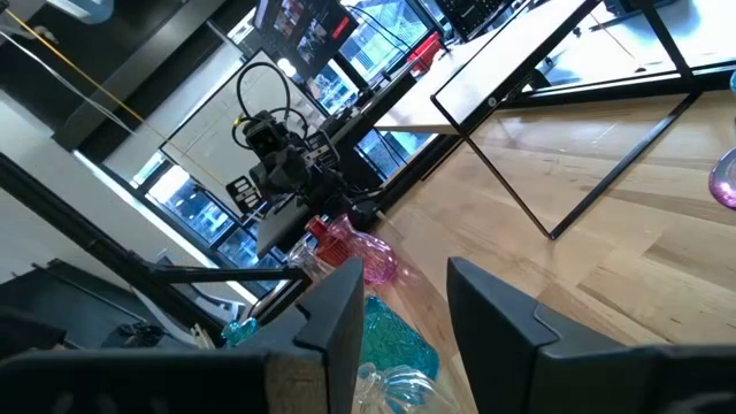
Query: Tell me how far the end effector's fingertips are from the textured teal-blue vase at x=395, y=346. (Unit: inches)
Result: 9in
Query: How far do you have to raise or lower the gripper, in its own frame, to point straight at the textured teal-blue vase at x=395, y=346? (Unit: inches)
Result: 7in down
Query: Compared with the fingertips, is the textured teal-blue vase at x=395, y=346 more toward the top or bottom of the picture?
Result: bottom
